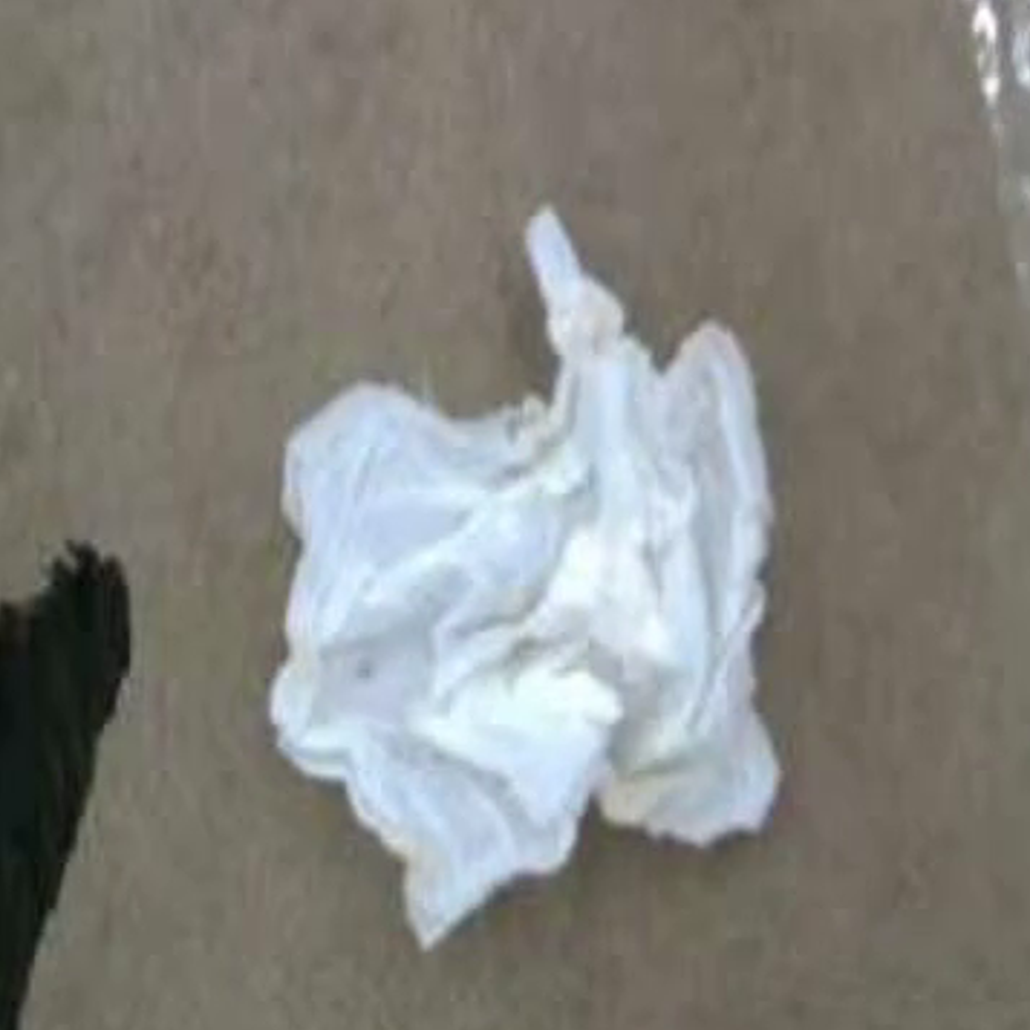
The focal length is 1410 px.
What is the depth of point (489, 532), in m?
0.277
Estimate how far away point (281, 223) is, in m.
0.314
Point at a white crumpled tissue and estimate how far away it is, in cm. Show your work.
Pixel: (529, 621)
Opposite edges: (288, 586), (764, 570)
Apparent span = sqrt((764 - 288)^2 + (586 - 570)^2) = 476 px
Real span ≈ 9.7 cm
Depth = focal length * real span / apparent span = 1410 * 9.7 / 476 = 28.7 cm
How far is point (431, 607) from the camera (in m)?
0.277
